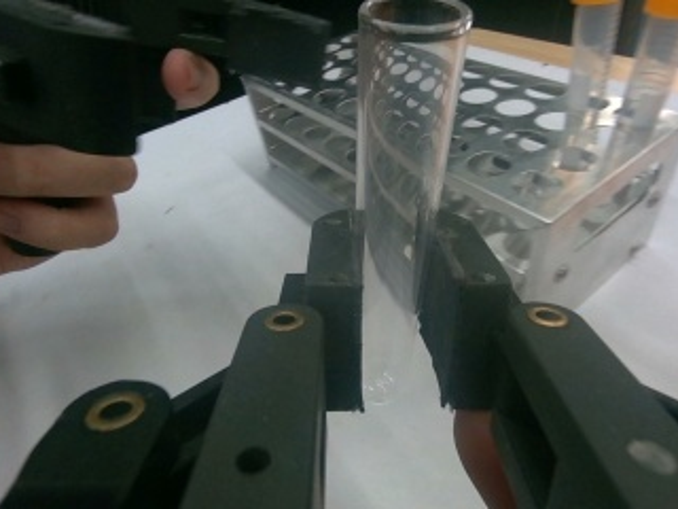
[INFO] the point at (486, 60) observed depth: 17.9 inches.
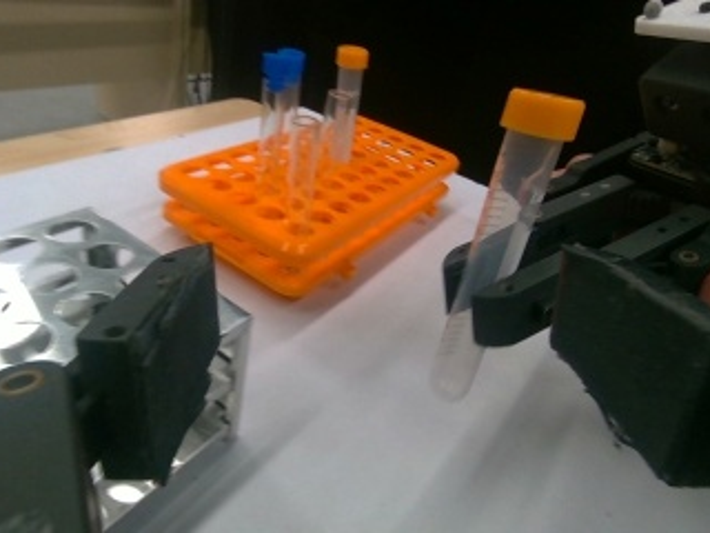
[INFO] the point at (140, 183) observed depth: 15.1 inches.
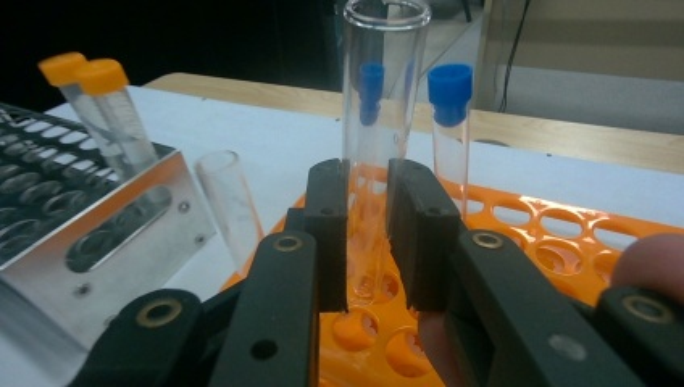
[INFO] the orange plastic rack at (563, 234) observed depth: 6.8 inches.
